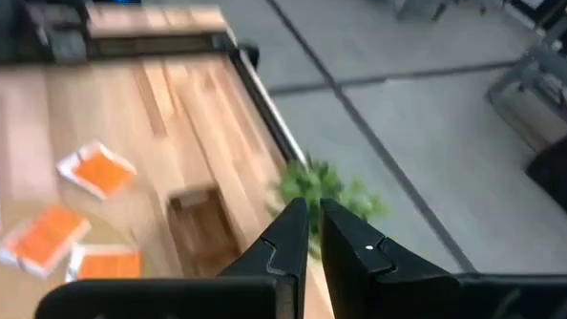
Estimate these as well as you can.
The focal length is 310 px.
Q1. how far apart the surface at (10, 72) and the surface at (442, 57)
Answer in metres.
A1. 3.056 metres

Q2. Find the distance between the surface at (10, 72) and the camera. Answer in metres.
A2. 0.541 metres

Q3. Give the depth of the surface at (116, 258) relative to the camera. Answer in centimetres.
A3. 40.8 centimetres

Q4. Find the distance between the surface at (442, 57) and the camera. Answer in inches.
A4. 109.7 inches

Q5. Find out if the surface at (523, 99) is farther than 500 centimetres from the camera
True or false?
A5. false

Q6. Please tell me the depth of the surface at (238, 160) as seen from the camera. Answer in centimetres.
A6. 55.7 centimetres

